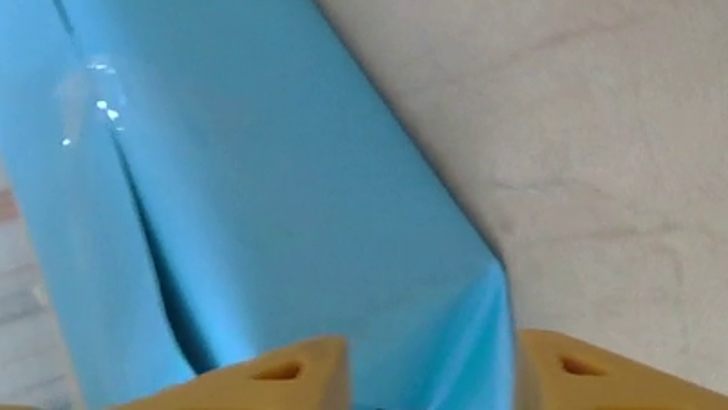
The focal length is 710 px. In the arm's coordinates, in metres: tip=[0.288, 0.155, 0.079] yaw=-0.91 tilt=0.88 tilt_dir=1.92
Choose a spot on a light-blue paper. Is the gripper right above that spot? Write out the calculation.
Light-blue paper: pixel (230, 203)
Where the gripper would land: (711, 230)
Gap right in the picture ≈ -0.084 m
Gap up in the picture ≈ -0.003 m
Picture right, in the arm's axes = (cos(yaw), sin(yaw)) = (cos(-0.91), sin(-0.91)) = (0.614, -0.790)
Picture up, in the arm's axes = (-sin(yaw), cos(yaw)) = (0.790, 0.614)
Move = gap right × picture right + gap up × picture up = -0.084 × (0.614, -0.790) + (-0.003) × (0.790, 0.614) = (-0.054, 0.065) m
Goal = tip + move = (0.288, 0.155) + (-0.054, 0.065) = (0.234, 0.220) m
Length of the move = √((-0.054)² + 0.065²) = 0.085 m
Lined up (within 0.02 m)? 0.085 ≥ 0.02, so no
